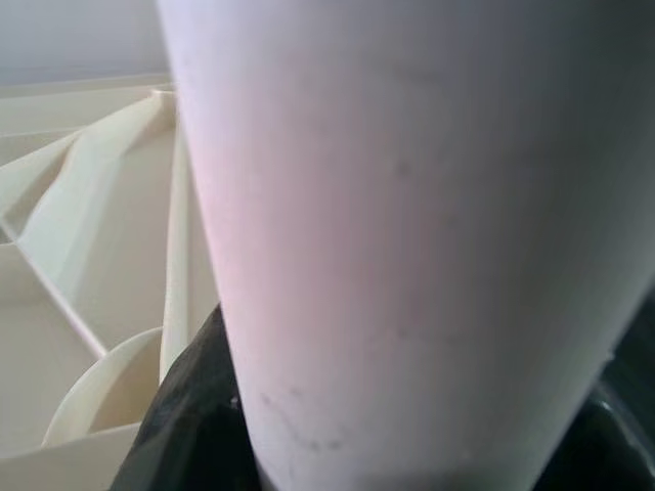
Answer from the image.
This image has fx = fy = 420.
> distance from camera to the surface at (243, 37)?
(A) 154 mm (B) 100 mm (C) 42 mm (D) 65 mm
(C) 42 mm
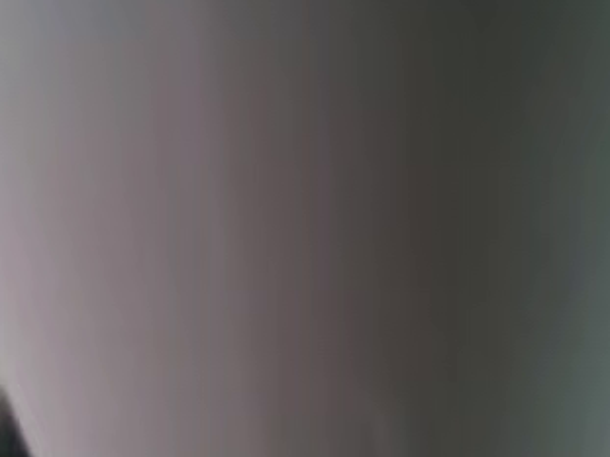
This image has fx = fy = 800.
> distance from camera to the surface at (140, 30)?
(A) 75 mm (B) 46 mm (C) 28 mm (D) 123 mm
(B) 46 mm
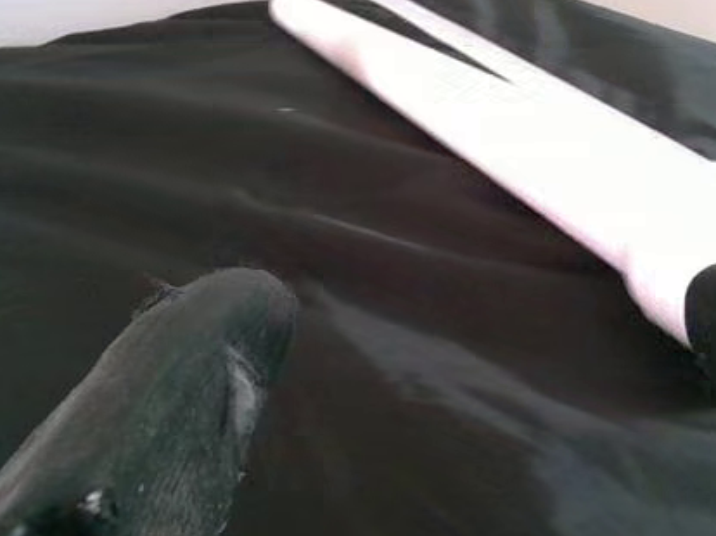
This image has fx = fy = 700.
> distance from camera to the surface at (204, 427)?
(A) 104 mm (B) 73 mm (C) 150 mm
(B) 73 mm
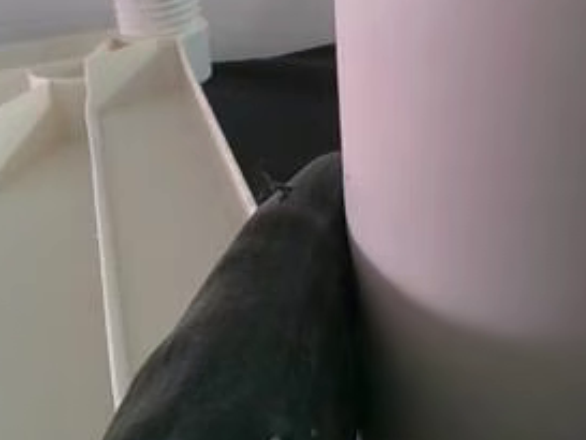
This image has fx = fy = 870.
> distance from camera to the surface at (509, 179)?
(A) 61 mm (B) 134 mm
(A) 61 mm
